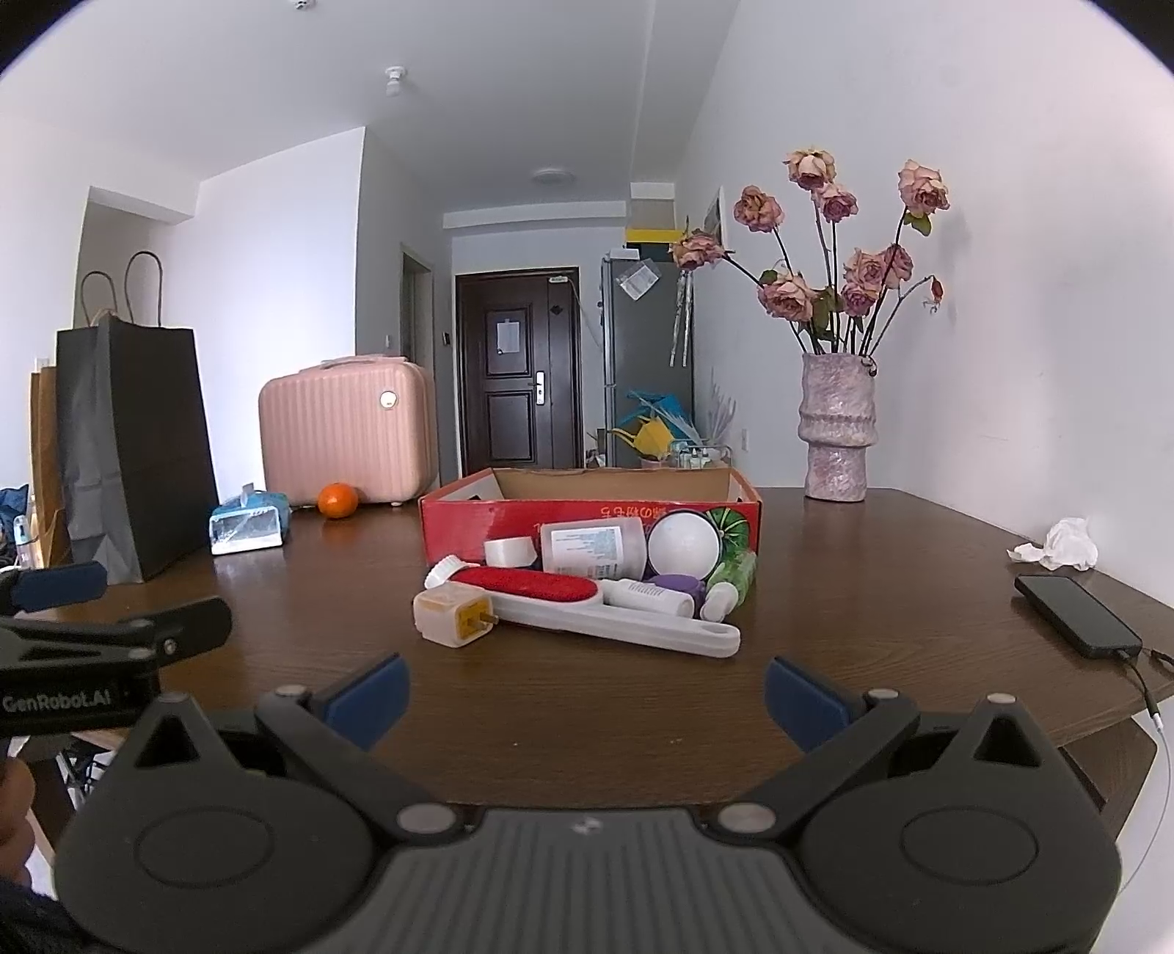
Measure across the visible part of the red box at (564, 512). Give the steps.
True size ≈ 32.2 cm
Opposite edges: (422, 518), (761, 504)
Apparent size = √((761 - 422)² + (518 - 504)²) = 339 px
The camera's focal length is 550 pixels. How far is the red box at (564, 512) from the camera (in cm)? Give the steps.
Depth = focal length × true size / apparent size = 550 × 32.2 / 339 = 52.2 cm
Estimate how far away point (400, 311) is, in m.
3.51
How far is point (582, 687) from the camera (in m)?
0.31
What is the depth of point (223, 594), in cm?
46.3
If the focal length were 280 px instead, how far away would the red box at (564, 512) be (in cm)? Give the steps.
Depth = focal length × true size / apparent size = 280 × 32.2 / 339 = 26.6 cm
